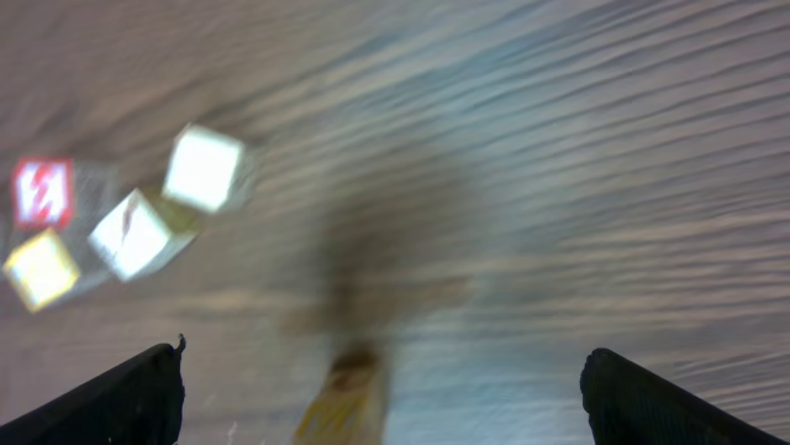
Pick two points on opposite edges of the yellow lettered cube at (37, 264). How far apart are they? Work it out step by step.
Real size ≈ 3.1 cm
Opposite edges: (24, 244), (58, 295)
Size in the image = sqrt((58 - 24)^2 + (295 - 244)^2) = 61 px
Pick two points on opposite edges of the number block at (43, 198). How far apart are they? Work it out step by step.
Real size ≈ 3.5 cm
Opposite edges: (43, 160), (43, 228)
Size in the image = 228 - 160 = 68 px
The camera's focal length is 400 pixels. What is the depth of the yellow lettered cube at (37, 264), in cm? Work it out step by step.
Distance from the camera = focal length * real size / size in the image = 400 * 3.1 / 61 = 20.3 cm
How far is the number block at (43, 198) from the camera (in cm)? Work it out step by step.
Distance from the camera = focal length * real size / size in the image = 400 * 3.5 / 68 = 20.6 cm
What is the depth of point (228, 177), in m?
0.190
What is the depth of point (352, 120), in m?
0.209
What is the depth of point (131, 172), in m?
0.226
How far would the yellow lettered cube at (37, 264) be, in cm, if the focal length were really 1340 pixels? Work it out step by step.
Distance from the camera = focal length * real size / size in the image = 1340 * 3.1 / 61 = 68.1 cm
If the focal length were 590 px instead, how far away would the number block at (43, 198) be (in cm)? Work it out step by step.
Distance from the camera = focal length * real size / size in the image = 590 * 3.5 / 68 = 30.4 cm
